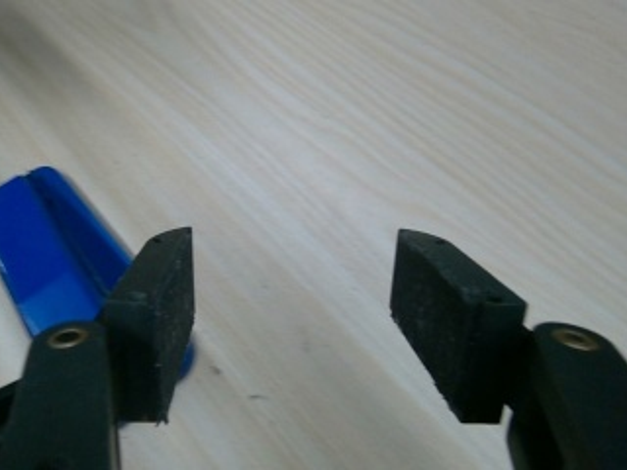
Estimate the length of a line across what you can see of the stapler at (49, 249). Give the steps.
Physical size ≈ 5.1 cm
Edges: (0, 274), (102, 223)
Size in the image = √((102 − 0)² + (274 − 223)²) = 114 px
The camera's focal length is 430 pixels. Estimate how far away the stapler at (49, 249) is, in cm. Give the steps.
Distance = focal length × physical size ÷ size in the image = 430 × 5.1 ÷ 114 = 19.2 cm
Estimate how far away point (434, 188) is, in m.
0.226
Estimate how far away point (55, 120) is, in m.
0.249
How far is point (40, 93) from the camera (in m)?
0.258
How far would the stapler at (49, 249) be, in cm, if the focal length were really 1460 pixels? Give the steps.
Distance = focal length × physical size ÷ size in the image = 1460 × 5.1 ÷ 114 = 65.3 cm
